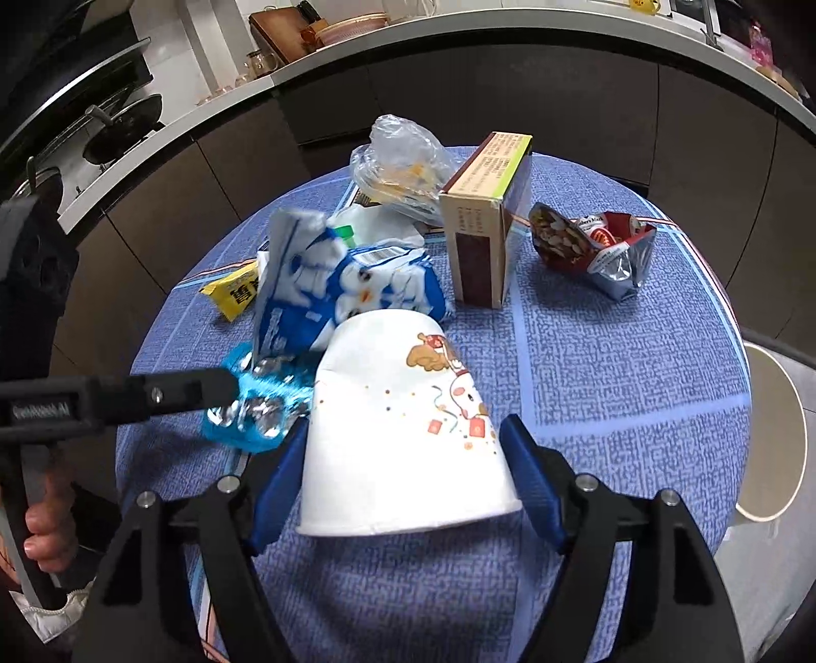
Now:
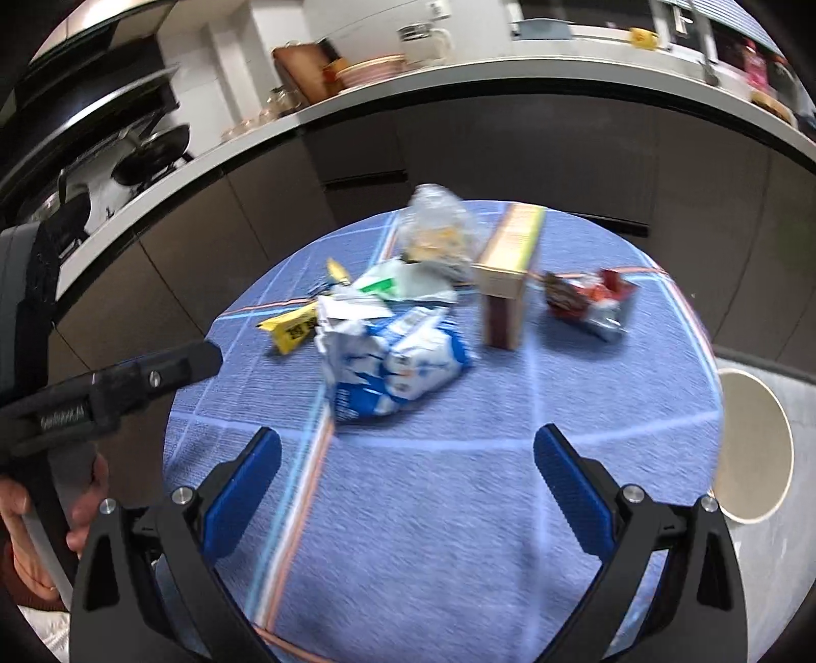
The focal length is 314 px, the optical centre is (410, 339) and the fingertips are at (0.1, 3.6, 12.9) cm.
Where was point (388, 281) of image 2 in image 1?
[345, 229]
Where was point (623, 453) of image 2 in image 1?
[640, 447]
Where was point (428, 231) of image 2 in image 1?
[390, 167]
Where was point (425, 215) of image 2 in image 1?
[384, 147]
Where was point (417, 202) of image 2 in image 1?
[374, 132]
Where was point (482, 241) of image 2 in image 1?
[454, 173]
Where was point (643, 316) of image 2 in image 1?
[658, 273]
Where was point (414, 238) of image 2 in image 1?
[373, 175]
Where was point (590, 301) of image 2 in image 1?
[592, 244]
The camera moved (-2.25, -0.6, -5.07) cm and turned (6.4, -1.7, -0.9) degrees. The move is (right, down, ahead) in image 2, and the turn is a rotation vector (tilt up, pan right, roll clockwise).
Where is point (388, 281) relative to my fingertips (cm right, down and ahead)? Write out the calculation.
In image 1: (345, 229)
Lens distortion: too large to triangulate
Depth by eye ≈ 29.9 cm
Right of the camera = (x − centre x) × depth ÷ focal length = (388 − 410) × 29.9 ÷ 314 = -2.1 cm
Down from the camera = (y − centre y) × depth ÷ focal length = (281 − 339) × 29.9 ÷ 314 = -5.5 cm
Offset = (right, down, depth) − fingertips = (-2.1, -5.5, 29.9) − (0.1, 3.6, 12.9) = (-2.2, -9.1, 17.0) cm
Between the fingers? no
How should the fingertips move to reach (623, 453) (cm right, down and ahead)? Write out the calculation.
In image 1: (640, 447)
Lens distortion: large, but it has little effect on this depth
With the camera's turn undone = (640, 447) rotated by (-6.4, 1.7, 0.9) degrees = (664, 495)
Shift in y = 495 − 453 = 42 px
Pixels from centre = 495 − 339 = 156 px
Depth = (focal length × move down − pixels from centre × move ahead) ÷ shift = (314 × (-0.6) − 156 × (-5.07)) ÷ 42 = (-188.4 − (-790.92)) ÷ 42 = 602.52 ÷ 42 = 14.3 cm
Right of the camera ≈ 12.4 cm
Down from the camera ≈ 6.7 cm
Offset = (right, down, depth) − fingertips = (12.4, 6.7, 14.3) − (0.1, 3.6, 12.9) = (12.3, 3.1, 1.4) cm
Between the fingers? no
